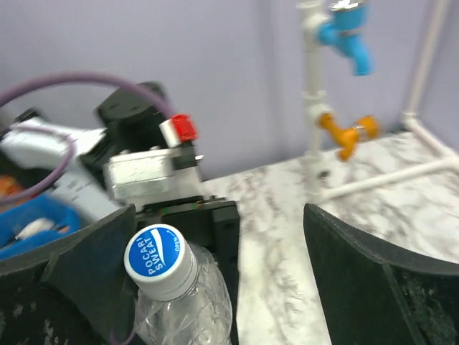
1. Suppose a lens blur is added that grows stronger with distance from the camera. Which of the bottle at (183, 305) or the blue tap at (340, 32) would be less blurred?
The bottle
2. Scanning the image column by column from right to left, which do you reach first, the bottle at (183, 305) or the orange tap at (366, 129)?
The orange tap
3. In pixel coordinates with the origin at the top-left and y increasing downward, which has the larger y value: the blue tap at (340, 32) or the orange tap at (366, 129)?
The orange tap
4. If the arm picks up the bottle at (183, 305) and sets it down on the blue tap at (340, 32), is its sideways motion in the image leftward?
No
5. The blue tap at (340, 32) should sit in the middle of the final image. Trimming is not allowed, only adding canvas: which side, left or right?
Right
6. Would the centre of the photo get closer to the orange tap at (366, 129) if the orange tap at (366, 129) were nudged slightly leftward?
Yes
